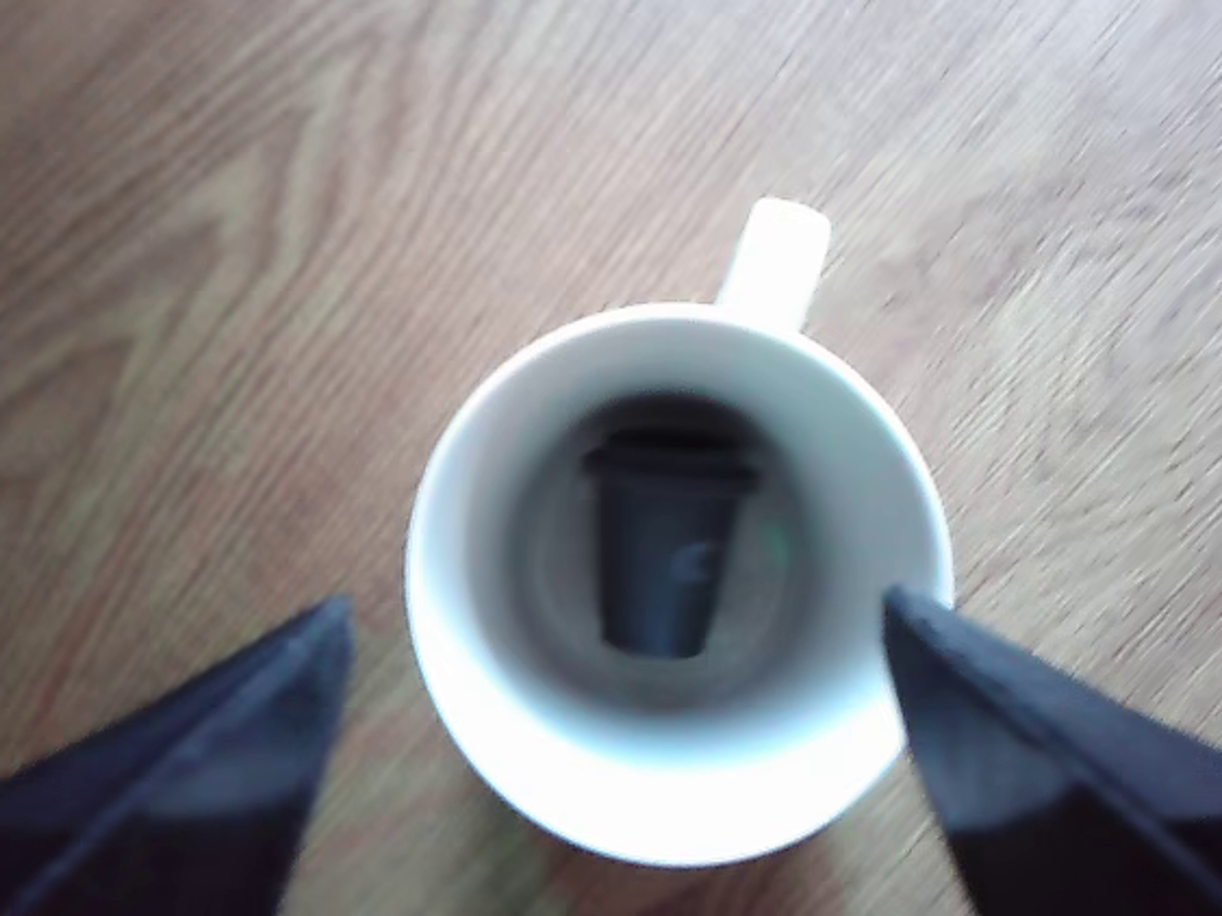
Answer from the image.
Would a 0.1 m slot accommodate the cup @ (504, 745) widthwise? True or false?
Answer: True.
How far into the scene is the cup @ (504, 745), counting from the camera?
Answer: 15.0 cm.
